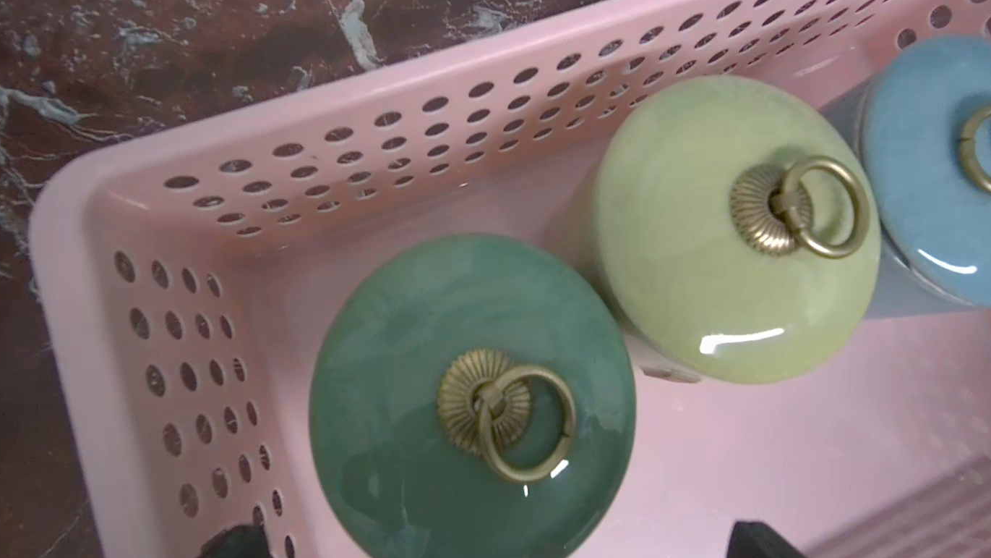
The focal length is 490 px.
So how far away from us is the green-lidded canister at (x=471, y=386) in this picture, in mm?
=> The estimated depth of the green-lidded canister at (x=471, y=386) from the camera is 106 mm.
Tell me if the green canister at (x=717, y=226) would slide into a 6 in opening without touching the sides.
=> yep
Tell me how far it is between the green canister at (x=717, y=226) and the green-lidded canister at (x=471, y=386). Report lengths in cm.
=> A straight line from the green canister at (x=717, y=226) to the green-lidded canister at (x=471, y=386) would be 7.1 cm long.
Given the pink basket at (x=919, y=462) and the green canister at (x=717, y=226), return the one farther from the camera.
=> Out of the pink basket at (x=919, y=462) and the green canister at (x=717, y=226), the one further from the camera is the pink basket.
